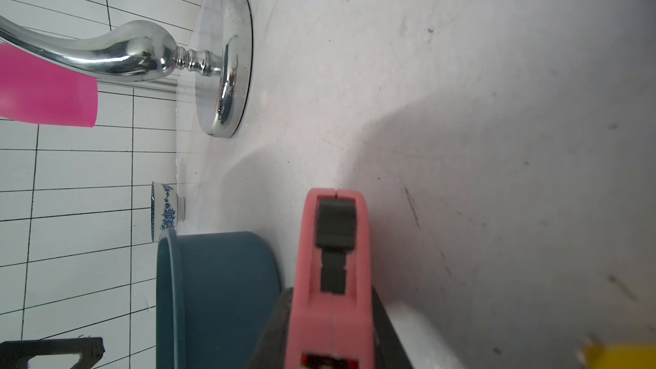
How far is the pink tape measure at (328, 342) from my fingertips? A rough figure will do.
Approx. 33 millimeters
